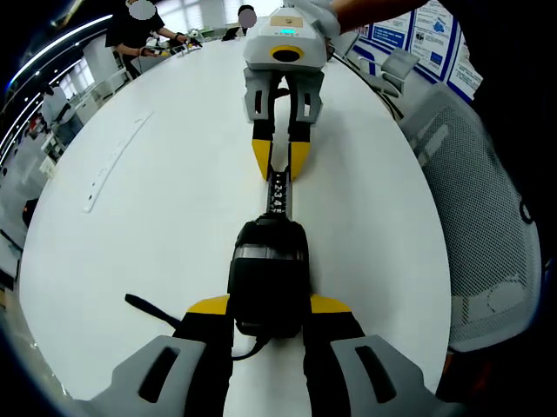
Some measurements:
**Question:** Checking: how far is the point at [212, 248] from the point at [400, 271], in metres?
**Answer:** 0.222

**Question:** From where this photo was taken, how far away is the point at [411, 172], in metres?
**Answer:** 0.241

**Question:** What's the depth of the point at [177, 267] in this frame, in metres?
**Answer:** 0.182

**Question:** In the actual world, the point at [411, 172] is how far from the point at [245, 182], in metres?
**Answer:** 0.267

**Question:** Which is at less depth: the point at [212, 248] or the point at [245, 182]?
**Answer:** point at [212, 248]

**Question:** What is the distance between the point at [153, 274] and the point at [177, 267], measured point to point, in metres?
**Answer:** 0.037

